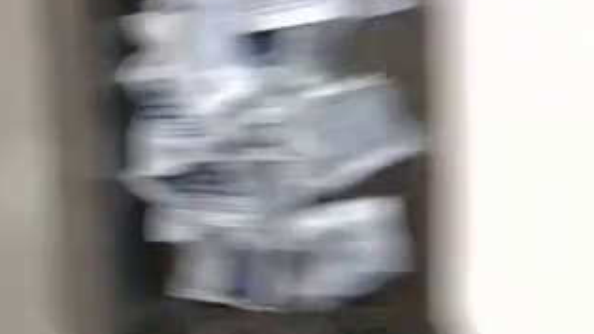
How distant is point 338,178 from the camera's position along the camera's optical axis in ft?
0.91

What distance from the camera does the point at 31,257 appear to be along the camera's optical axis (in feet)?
1.03

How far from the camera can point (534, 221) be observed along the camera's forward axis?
269 mm

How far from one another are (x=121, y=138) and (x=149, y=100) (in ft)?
0.08

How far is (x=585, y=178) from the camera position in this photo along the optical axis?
0.27 metres

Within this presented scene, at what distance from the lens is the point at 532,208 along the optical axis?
271mm

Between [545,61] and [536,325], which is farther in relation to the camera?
[545,61]

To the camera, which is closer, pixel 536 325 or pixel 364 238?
pixel 536 325

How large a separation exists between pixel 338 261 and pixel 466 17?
0.390ft

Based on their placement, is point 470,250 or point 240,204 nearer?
point 470,250

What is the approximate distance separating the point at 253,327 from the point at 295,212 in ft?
0.19

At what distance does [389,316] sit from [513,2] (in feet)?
0.47

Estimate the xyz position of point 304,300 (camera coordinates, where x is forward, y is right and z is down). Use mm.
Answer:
(282, 3, 62)

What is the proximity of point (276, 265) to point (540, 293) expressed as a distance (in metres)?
0.11

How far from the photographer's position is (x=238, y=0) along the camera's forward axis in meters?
0.26

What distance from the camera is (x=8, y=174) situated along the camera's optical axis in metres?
0.32

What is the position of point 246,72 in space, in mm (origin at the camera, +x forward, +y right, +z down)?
(257, -22, -38)

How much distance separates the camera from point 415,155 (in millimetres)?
279

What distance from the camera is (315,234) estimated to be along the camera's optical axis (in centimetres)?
28.1

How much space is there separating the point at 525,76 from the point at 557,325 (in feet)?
0.35

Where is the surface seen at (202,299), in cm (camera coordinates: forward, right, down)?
(28.7, -4.6, 6.4)
